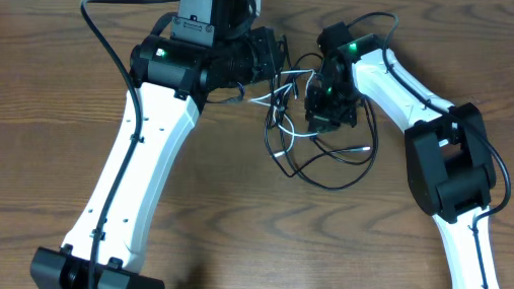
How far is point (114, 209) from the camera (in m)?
0.42
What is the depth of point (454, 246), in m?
0.62
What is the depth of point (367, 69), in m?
0.68
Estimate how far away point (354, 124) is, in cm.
87.7
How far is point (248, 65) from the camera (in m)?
0.61
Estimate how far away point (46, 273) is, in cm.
40.4
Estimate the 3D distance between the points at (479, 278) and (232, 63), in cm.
44.1
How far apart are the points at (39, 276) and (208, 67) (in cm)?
25.1
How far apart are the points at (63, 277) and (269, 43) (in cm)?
36.4
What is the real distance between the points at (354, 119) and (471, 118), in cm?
34.0
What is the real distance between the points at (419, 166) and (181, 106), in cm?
29.7
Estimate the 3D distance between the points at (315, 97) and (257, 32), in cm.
27.8
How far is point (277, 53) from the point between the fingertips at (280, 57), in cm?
2.3
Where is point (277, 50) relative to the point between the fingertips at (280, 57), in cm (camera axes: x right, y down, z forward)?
-0.4, -0.6, -2.4
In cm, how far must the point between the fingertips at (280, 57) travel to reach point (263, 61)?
10.5
